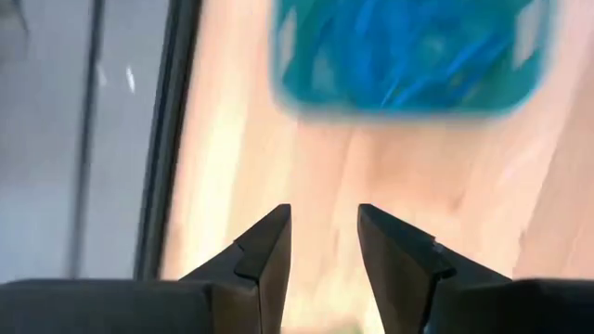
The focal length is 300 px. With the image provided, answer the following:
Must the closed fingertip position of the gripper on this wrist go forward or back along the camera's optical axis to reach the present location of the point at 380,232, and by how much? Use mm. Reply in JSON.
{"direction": "back", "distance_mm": 23}

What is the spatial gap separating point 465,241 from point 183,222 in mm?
251

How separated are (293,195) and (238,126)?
7.9cm

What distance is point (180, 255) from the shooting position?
302mm

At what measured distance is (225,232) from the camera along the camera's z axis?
0.285m

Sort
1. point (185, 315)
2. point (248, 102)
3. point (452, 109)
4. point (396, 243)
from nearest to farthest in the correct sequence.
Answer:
point (185, 315)
point (396, 243)
point (452, 109)
point (248, 102)

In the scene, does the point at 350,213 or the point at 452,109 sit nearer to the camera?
the point at 452,109

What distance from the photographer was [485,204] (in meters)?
0.221

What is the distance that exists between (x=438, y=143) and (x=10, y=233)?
4.586ft

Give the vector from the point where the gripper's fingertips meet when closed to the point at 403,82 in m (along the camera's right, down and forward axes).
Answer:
(0.058, -0.077, 0.089)

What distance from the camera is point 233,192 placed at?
0.279m

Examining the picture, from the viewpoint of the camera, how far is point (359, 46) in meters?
0.203

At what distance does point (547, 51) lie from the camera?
0.202 m

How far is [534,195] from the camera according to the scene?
21.2 cm

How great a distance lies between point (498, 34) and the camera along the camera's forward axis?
18.8 centimetres

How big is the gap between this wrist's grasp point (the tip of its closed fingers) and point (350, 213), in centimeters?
14.5

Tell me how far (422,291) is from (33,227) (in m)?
1.326

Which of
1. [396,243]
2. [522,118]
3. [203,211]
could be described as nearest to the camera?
[396,243]

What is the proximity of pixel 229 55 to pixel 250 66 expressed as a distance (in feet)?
0.074

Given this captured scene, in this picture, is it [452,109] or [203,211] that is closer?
[452,109]

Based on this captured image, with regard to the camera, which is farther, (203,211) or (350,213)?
(203,211)

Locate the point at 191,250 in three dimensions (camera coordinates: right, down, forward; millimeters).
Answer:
(-107, 81, 298)

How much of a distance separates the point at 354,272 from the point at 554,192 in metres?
0.157

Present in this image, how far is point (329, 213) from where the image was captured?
255mm

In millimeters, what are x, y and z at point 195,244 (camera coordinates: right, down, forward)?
(-103, 74, 296)

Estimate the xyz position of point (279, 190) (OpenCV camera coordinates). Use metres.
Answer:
(-0.017, 0.018, 0.266)

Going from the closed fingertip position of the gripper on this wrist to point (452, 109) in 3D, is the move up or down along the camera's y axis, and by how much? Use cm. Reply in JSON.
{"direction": "up", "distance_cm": 5.7}
